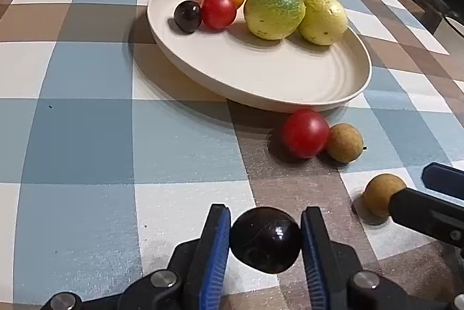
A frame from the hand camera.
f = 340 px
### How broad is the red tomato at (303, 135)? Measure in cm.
3.0 cm

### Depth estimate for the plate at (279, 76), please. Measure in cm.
26.1 cm

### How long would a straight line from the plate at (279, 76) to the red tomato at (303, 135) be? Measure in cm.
7.6 cm

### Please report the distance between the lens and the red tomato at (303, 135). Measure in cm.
20.1 cm

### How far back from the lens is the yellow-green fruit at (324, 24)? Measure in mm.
284 mm

